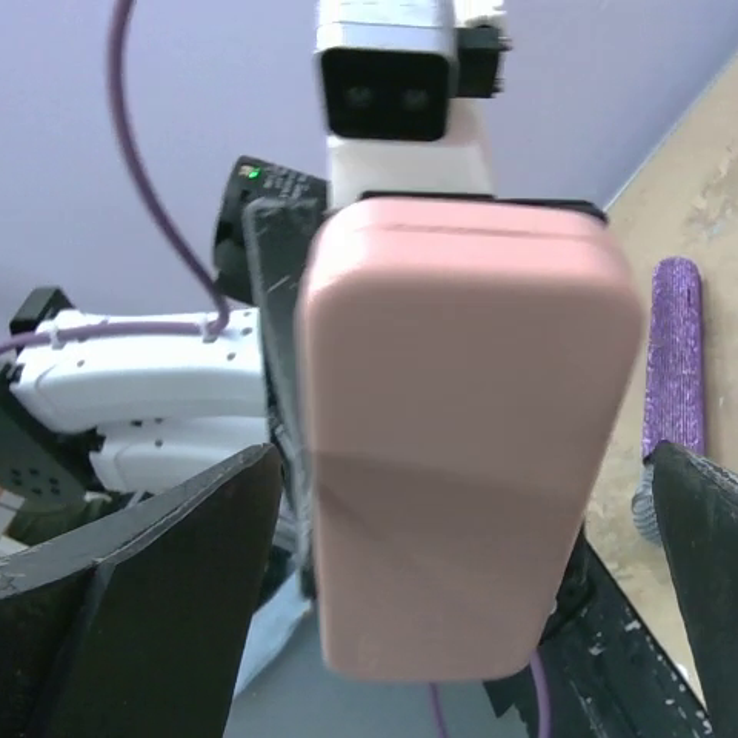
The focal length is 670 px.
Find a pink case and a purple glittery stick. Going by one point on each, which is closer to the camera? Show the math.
Pink case: at (471, 319), depth ~ 12.0 cm
Purple glittery stick: at (674, 365), depth ~ 48.2 cm
Comparison: 12.0 < 48.2
Answer: pink case
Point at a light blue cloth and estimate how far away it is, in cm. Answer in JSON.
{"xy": [275, 621], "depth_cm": 73.3}
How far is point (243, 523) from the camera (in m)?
0.12
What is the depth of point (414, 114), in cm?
22.0
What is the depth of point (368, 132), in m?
0.23
